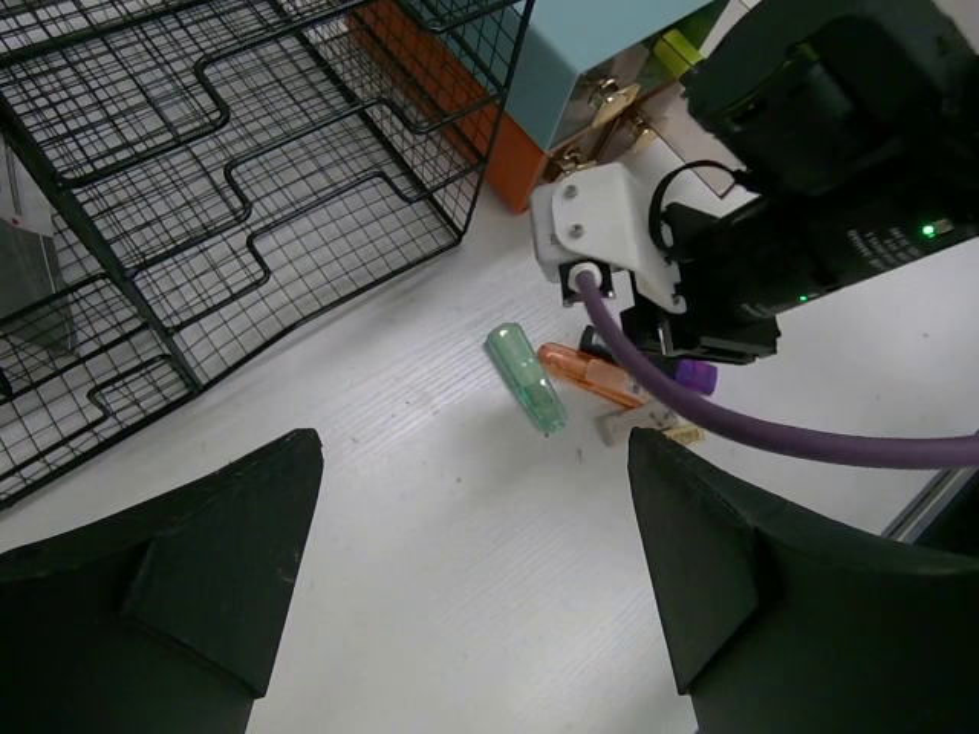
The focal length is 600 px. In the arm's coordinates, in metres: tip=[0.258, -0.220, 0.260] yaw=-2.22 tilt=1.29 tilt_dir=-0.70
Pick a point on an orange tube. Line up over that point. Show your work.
Orange tube: pixel (597, 375)
Going straight down, the gripper lands at: (412, 552)
Gap right in the picture ≈ 0.126 m
Gap up in the picture ≈ 0.123 m
Picture right, in the arm's axes = (cos(yaw), sin(yaw)) = (cos(-2.22), sin(-2.22)) = (-0.605, -0.797)
Picture up, in the arm's axes = (-sin(yaw), cos(yaw)) = (0.797, -0.605)
Move = gap right · picture right + gap up · picture up = 0.126 · (-0.605, -0.797) + 0.123 · (0.797, -0.605) = (0.022, -0.175) m
Target = tip + move = (0.258, -0.220) + (0.022, -0.175) = (0.280, -0.395) m
Length of the move = √(0.022² + (-0.175)²) = 0.176 m
Lined up before moving (within 0.02 m)? 0.176 ≥ 0.02, so no
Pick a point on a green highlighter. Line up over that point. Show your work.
Green highlighter: pixel (508, 344)
Going straight down, the gripper lands at: (412, 552)
Gap right in the picture ≈ 0.060 m
Gap up in the picture ≈ 0.141 m
Picture right, in the arm's axes = (cos(yaw), sin(yaw)) = (cos(-2.22), sin(-2.22)) = (-0.605, -0.797)
Picture up, in the arm's axes = (-sin(yaw), cos(yaw)) = (0.797, -0.605)
Move = gap right · picture right + gap up · picture up = 0.060 · (-0.605, -0.797) + 0.141 · (0.797, -0.605) = (0.076, -0.133) m
Target = tip + move = (0.258, -0.220) + (0.076, -0.133) = (0.334, -0.353) m
Length of the move = √(0.076² + (-0.133)²) = 0.153 m
Lined up before moving (within 0.02 m)? 0.153 ≥ 0.02, so no
